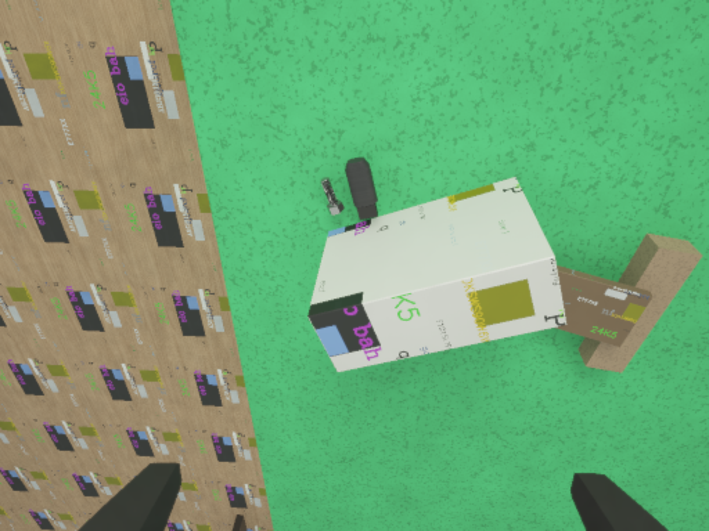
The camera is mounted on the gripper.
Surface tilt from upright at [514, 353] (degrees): 90
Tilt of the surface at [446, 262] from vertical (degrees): 0
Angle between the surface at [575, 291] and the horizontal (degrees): 11
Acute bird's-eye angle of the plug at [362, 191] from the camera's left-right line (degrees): 77
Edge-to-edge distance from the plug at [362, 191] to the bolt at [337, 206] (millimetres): 9
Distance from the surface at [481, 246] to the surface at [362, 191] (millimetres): 113
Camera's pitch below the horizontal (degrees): 56
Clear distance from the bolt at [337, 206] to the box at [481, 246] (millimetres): 18
